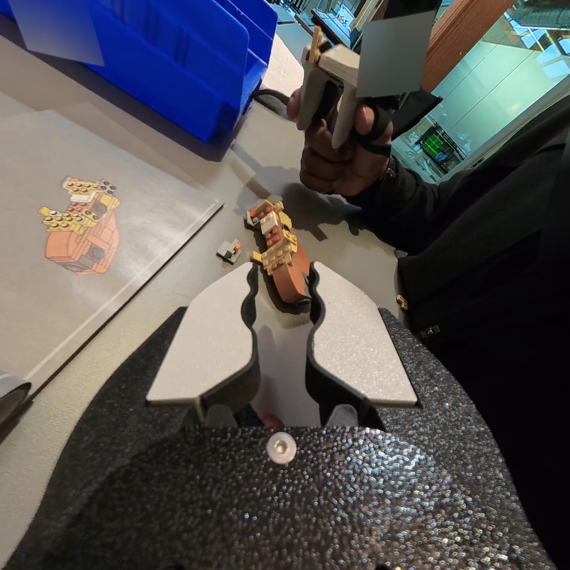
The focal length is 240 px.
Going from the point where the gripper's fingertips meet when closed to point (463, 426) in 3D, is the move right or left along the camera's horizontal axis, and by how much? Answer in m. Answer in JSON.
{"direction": "right", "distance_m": 0.043}

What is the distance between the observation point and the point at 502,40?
3.16 m

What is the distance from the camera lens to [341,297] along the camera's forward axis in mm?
99

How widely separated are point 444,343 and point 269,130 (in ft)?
1.22

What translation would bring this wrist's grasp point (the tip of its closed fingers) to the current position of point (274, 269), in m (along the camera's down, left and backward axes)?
(-0.002, 0.008, -0.053)

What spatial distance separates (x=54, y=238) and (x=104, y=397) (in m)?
0.12

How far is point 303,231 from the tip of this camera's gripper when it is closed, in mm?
145

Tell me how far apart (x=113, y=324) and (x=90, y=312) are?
1.2 centimetres

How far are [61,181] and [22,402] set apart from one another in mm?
128

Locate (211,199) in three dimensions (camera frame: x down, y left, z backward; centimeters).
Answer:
(-7.6, 6.5, -21.3)

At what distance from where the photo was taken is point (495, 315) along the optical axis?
226 mm

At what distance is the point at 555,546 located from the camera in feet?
0.53

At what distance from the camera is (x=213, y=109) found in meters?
0.23

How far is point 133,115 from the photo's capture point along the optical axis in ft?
0.71

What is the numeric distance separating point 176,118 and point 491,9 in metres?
1.64

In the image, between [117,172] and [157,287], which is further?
[117,172]

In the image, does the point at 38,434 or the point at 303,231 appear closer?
the point at 38,434

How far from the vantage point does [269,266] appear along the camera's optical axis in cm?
20.1

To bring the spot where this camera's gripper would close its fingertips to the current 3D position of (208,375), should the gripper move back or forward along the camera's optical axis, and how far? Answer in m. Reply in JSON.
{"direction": "back", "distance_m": 0.075}

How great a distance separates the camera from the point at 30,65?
7.18 inches

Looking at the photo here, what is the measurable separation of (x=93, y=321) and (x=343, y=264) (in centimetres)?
24.0

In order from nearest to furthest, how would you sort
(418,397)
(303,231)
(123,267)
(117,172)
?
(418,397) → (123,267) → (117,172) → (303,231)

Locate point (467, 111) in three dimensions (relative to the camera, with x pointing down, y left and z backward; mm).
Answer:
(-2373, -2495, -3265)

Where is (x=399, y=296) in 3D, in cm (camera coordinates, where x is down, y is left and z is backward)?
(1.5, -15.1, -31.5)

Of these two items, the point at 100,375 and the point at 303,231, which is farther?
the point at 303,231

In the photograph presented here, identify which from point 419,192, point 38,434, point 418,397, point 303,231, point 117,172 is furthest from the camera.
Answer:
point 419,192

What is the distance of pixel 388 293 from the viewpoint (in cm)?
31.3
